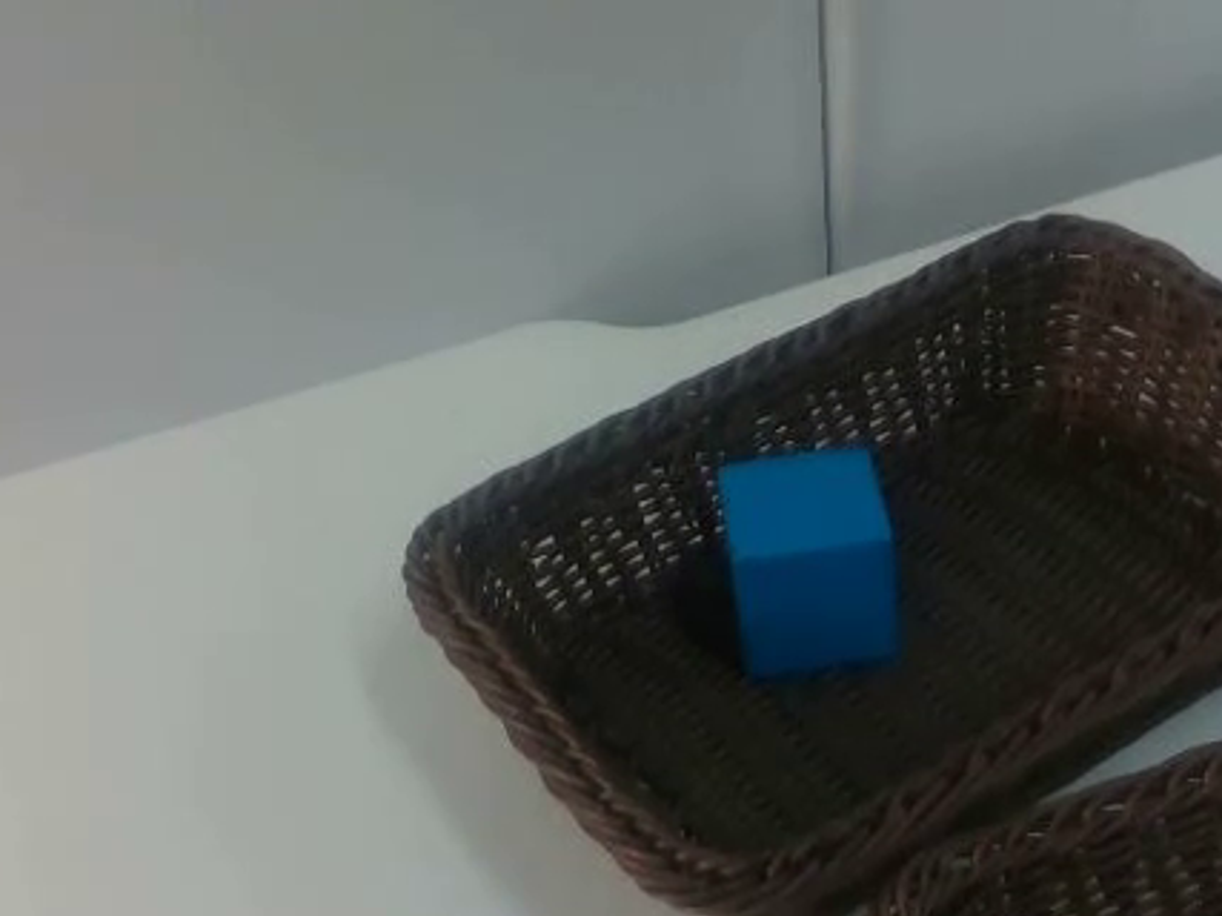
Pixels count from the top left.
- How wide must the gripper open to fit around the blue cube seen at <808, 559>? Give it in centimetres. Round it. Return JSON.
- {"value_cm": 5}
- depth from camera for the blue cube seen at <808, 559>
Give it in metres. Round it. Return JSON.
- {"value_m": 0.53}
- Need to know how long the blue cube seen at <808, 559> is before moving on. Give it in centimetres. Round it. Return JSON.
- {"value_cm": 7}
